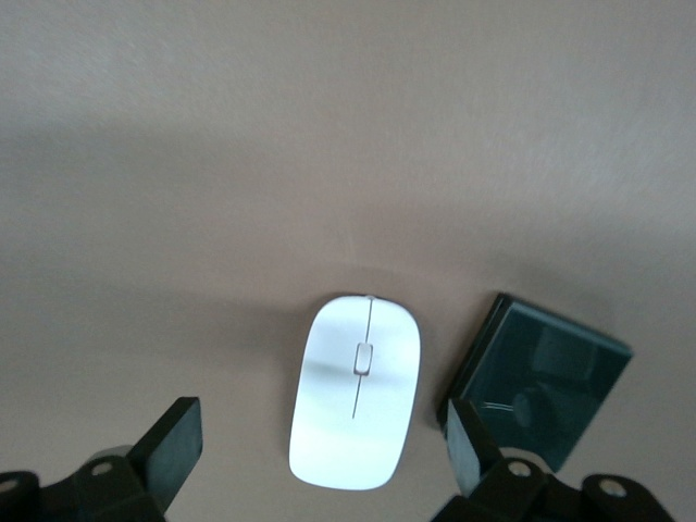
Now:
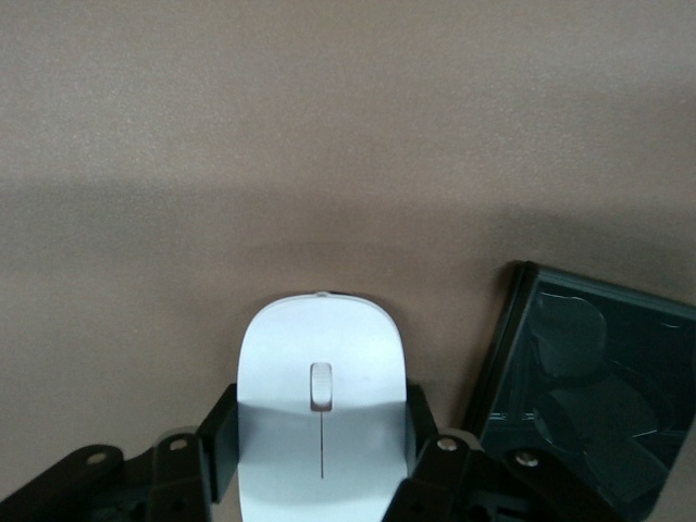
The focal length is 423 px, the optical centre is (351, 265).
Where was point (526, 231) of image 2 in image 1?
[509, 272]
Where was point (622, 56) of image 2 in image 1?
[593, 163]
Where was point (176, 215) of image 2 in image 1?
[266, 227]
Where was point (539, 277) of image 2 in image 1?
[512, 306]
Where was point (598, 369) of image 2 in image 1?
[541, 372]
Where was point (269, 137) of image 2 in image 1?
[341, 182]
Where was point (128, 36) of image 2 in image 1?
[253, 97]
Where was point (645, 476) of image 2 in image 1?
[560, 446]
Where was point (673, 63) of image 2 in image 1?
[625, 174]
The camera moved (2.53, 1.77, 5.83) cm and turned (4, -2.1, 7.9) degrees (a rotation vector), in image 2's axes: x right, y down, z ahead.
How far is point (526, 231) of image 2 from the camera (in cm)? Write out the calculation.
In image 1: (509, 272)
Lens distortion: small
Corrected for the turn = (509, 272) rotated by (-4, 2.1, -7.9) degrees = (529, 279)
Disparity in y = 279 - 231 = 48 px
Pixels from centre = 279 - 265 = 14 px
Depth = (focal length * move down - pixels from centre * move ahead) / disparity = (423 * 1.77 - 14 * 5.83) / 48 = (748.71 - 81.62) / 48 = 667.09 / 48 = 13.9 cm
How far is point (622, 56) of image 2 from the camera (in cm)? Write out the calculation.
In image 1: (593, 163)
Lens distortion: small
Corrected for the turn = (593, 163) rotated by (-4, 2.1, -7.9) degrees = (595, 159)
Disparity in y = 159 - 56 = 103 px
Pixels from centre = 159 - 265 = -106 px
Depth = (focal length * move down - pixels from centre * move ahead) / disparity = (423 * 1.77 - (-106) * 5.83) / 103 = (748.71 - (-617.98)) / 103 = 1366.69 / 103 = 13.3 cm
